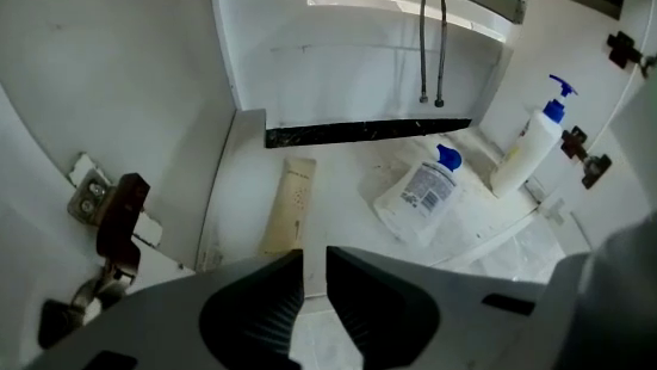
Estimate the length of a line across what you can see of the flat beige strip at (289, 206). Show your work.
Actual size ≈ 4.7 cm
Edge pixels: (272, 204), (308, 210)
Size in the image = √((308 - 272)² + (210 - 204)²) = 36 px
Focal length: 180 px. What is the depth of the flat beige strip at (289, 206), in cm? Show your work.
Distance = focal length · actual size / size in the image = 180 · 4.7 / 36 = 23.5 cm
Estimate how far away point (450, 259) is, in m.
0.172
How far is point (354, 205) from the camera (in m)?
0.223
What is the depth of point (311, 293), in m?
0.156
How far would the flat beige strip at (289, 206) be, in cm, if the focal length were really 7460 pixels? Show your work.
Distance = focal length · actual size / size in the image = 7460 · 4.7 / 36 = 973.9 cm
